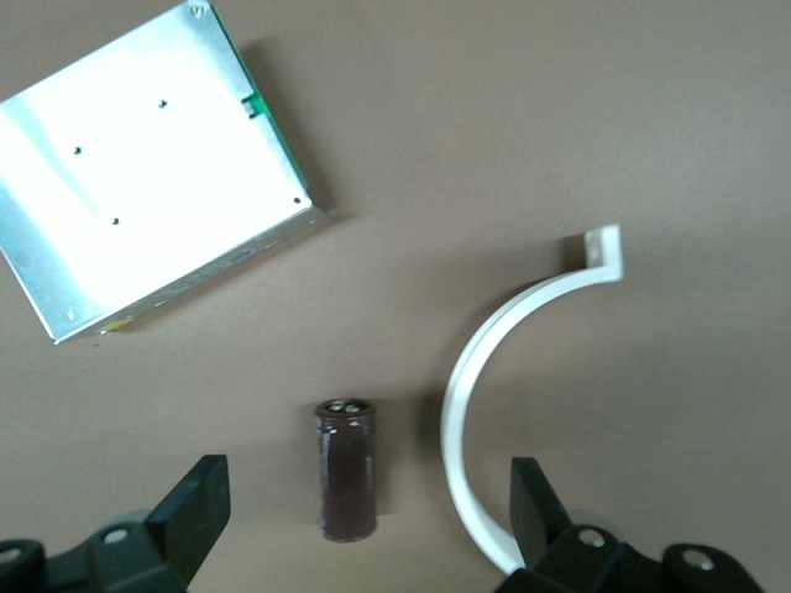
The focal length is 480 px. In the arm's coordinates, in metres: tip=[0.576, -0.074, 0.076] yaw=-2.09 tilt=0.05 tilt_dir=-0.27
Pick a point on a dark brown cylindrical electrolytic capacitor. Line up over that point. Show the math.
Dark brown cylindrical electrolytic capacitor: at (344, 420)
Going straight down, the gripper lands at: (381, 416)
Offset right in the picture ≈ -0.016 m
Offset up in the picture ≈ 0.005 m
Picture right, in the arm's axes = (cos(yaw), sin(yaw)) = (cos(-2.09), sin(-2.09)) = (-0.496, -0.868)
Picture up, in the arm's axes = (-sin(yaw), cos(yaw)) = (0.868, -0.496)
Move = offset right * picture right + offset up * picture up = -0.016 * (-0.496, -0.868) + 0.005 * (0.868, -0.496) = (0.012, 0.011) m
Goal = tip + move = (0.576, -0.074) + (0.012, 0.011) = (0.588, -0.063) m
Length of the move = sqrt(0.012^2 + 0.011^2) = 0.016 m
Lined up to begin with (within 0.02 m)? 0.016 < 0.02, so yes
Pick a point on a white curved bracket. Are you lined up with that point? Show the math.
White curved bracket: at (496, 542)
Going straight down, the gripper lands at: (381, 416)
Offset right in the picture ≈ 0.055 m
Offset up in the picture ≈ -0.055 m
Picture right, in the arm's axes = (cos(yaw), sin(yaw)) = (cos(-2.09), sin(-2.09)) = (-0.496, -0.868)
Picture up, in the arm's axes = (-sin(yaw), cos(yaw)) = (0.868, -0.496)
Move = offset right * picture right + offset up * picture up = 0.055 * (-0.496, -0.868) + (-0.055) * (0.868, -0.496) = (-0.075, -0.020) m
Goal = tip + move = (0.576, -0.074) + (-0.075, -0.020) = (0.501, -0.094) m
Length of the move = sqrt((-0.075)^2 + (-0.020)^2) = 0.078 m
Lined up (within 0.02 m)? 0.078 >= 0.02, so no
